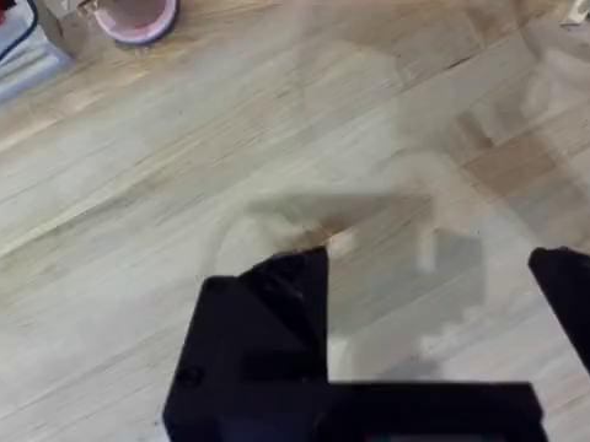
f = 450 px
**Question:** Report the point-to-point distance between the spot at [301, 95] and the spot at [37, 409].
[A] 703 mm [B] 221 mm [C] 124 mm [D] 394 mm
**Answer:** D

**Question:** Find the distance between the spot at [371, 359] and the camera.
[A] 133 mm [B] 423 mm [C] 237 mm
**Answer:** B

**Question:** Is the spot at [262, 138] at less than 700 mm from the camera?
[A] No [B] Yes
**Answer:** B

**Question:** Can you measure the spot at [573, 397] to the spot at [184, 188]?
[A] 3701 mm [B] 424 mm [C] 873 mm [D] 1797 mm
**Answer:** B

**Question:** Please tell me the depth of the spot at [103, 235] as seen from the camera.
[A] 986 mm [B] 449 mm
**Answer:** B

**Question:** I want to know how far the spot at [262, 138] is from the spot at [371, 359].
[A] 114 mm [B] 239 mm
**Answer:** B

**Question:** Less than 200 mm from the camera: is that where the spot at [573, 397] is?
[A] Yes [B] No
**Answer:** B

